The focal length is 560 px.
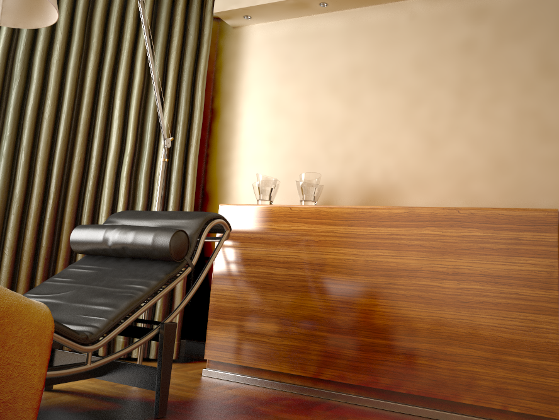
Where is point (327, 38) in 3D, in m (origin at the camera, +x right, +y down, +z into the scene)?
(0.30, -1.06, 3.37)

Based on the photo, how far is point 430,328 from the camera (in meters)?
2.43

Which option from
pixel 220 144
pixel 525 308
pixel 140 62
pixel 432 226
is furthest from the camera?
pixel 220 144

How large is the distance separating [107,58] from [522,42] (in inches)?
93.8

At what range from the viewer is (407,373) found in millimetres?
2455

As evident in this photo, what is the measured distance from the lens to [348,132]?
3219mm

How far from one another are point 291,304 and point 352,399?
52cm

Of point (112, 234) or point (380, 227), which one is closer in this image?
point (112, 234)

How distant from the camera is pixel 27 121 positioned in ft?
10.4

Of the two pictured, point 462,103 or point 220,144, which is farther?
point 220,144

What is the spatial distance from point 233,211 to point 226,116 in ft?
2.99

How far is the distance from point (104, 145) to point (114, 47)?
0.60 meters

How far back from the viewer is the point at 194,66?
3.53 meters

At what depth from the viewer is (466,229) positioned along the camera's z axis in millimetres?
2407

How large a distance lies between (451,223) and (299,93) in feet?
4.58

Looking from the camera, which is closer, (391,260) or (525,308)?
(525,308)

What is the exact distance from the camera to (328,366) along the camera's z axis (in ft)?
8.63

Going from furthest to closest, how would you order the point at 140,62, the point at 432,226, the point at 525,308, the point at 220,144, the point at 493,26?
the point at 220,144 → the point at 140,62 → the point at 493,26 → the point at 432,226 → the point at 525,308

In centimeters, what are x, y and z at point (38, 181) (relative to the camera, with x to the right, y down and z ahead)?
(-137, -16, 319)

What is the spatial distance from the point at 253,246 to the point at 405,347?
0.92 meters

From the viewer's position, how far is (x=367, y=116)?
318 centimetres

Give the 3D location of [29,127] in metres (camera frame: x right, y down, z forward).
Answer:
(-1.42, -0.47, 3.18)

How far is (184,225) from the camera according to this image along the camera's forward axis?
239cm
